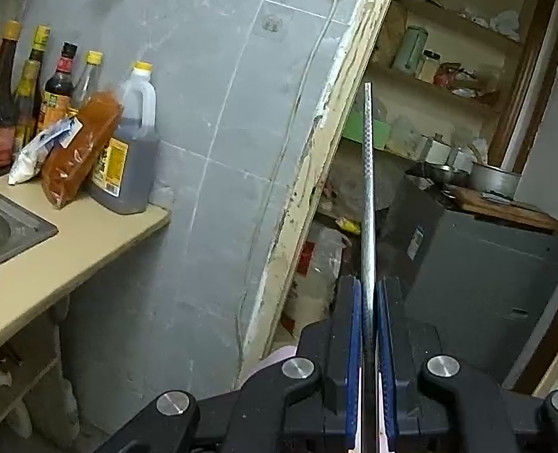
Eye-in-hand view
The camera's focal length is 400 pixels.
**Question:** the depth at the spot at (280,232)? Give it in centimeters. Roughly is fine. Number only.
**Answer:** 74

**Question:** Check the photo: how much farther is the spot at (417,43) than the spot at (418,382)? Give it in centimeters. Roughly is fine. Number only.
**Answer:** 164

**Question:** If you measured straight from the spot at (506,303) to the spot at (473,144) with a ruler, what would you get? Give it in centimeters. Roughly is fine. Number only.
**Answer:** 92

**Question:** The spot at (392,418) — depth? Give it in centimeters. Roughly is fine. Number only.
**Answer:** 7

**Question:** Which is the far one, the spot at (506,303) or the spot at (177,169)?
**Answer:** spot at (506,303)

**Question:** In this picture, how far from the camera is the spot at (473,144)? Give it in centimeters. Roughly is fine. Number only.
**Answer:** 171

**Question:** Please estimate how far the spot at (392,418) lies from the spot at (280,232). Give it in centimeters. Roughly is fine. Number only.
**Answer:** 67

